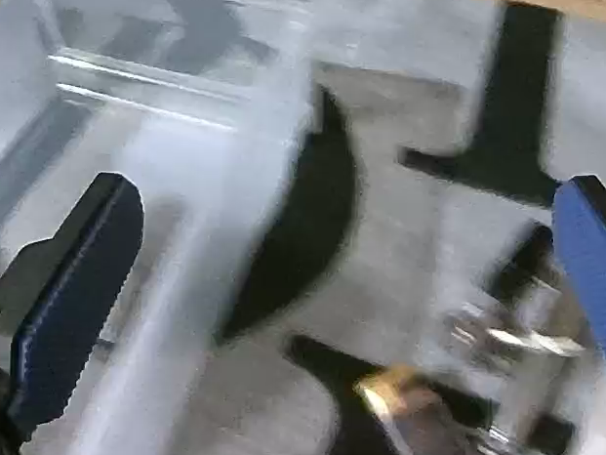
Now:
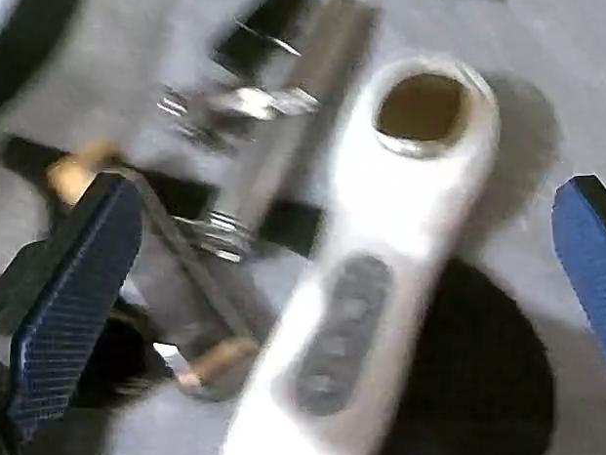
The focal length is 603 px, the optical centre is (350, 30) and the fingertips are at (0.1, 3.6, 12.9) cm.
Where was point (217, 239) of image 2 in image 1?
[494, 446]
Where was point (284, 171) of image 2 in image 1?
[544, 393]
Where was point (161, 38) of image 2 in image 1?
[433, 260]
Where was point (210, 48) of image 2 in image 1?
[481, 279]
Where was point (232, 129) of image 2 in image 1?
[506, 356]
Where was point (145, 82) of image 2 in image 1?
[423, 301]
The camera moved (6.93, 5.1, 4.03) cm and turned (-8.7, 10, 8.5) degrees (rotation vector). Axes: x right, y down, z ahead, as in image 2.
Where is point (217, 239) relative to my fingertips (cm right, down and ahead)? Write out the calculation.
Match in image 1: (494, 446)
Lens distortion: too large to triangulate
Estimated depth: about 14.9 cm
Right of the camera: about -3.5 cm
Down from the camera: about 5.5 cm
Offset = (right, down, depth) - fingertips = (-3.5, 5.5, 14.9) - (0.1, 3.6, 12.9) = (-3.6, 1.9, 2.0) cm
Between the fingers? no
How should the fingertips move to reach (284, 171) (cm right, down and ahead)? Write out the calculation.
Match in image 1: (544, 393)
Lens distortion: too large to triangulate
Estimated depth: about 16.6 cm
Right of the camera = (x - centre x) * depth / focal length = (284 - 350) * 16.6 / 603 = -1.8 cm
Down from the camera = (y - centre y) * depth / focal length = (171 - 30) * 16.6 / 603 = 3.9 cm
Offset = (right, down, depth) - fingertips = (-1.8, 3.9, 16.6) - (0.1, 3.6, 12.9) = (-1.9, 0.3, 3.7) cm
Between the fingers? no
